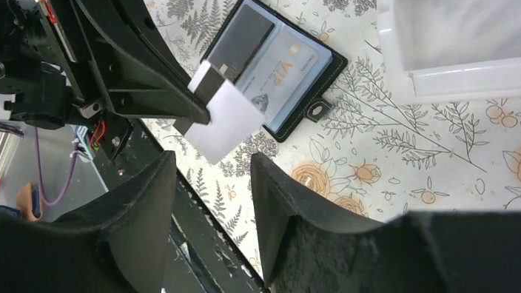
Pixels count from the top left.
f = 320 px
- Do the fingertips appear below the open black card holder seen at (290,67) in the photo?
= yes
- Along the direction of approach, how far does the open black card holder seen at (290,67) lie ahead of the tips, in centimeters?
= 16.6
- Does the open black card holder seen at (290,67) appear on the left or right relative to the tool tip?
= right
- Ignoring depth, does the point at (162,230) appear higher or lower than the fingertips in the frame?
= lower
